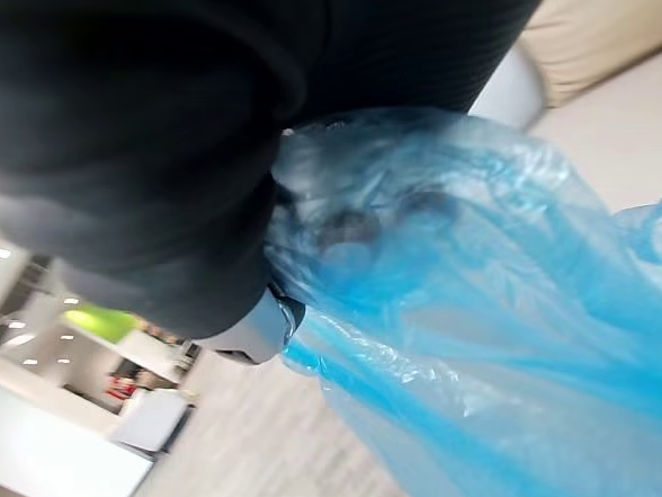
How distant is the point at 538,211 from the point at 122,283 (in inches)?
5.10

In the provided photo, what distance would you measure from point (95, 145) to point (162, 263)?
3.0 cm

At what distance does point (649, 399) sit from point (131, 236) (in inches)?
6.56

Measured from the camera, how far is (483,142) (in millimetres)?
116

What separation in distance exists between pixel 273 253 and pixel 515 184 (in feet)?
0.279

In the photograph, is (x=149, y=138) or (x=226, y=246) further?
(x=226, y=246)

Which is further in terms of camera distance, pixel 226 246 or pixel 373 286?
pixel 373 286

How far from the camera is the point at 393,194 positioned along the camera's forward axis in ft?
0.341

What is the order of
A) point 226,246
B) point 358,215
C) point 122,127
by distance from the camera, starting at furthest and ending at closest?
point 358,215 → point 226,246 → point 122,127

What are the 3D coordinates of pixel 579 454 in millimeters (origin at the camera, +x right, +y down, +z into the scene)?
(93, 78, 130)

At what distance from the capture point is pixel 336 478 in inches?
42.37

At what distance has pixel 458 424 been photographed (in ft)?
0.439

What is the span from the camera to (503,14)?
0.285ft

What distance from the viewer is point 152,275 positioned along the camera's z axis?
0.240 feet

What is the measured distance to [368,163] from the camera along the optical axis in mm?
100

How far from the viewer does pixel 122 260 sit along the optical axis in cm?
6.7

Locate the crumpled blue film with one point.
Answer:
(494, 313)

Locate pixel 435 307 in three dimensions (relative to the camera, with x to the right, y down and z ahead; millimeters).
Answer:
(37, 21, 123)
